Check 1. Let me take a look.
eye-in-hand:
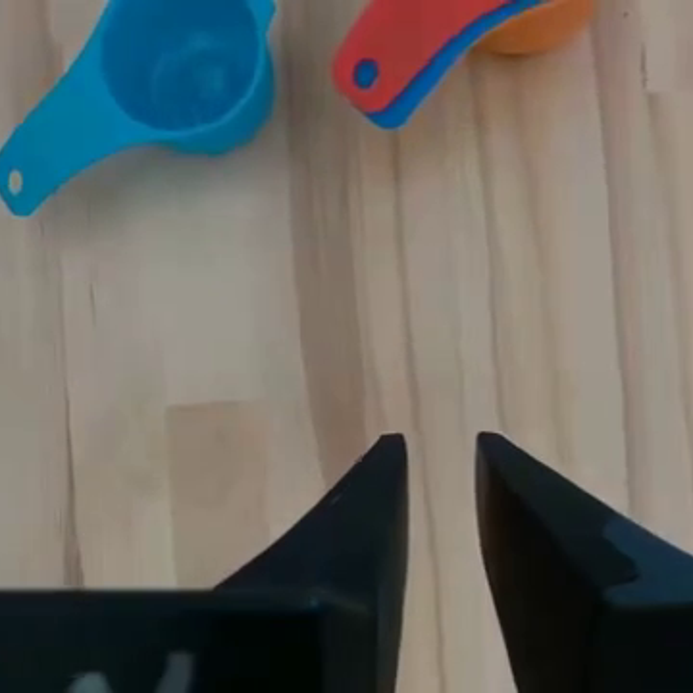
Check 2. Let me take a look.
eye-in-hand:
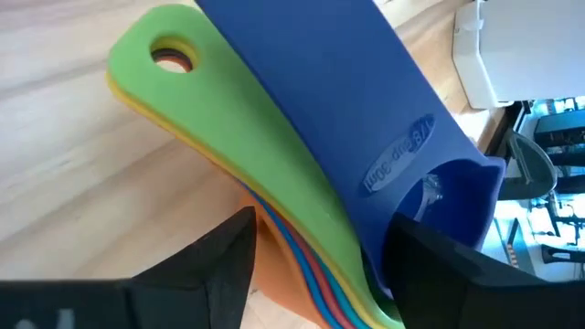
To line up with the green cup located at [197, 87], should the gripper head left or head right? left
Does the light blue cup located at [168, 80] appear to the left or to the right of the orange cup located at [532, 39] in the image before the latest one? left
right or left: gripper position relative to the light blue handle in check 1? right
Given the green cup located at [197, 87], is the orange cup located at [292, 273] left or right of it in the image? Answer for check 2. right
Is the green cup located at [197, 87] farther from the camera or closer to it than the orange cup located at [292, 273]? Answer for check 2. closer
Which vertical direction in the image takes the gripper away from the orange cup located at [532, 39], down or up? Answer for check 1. down
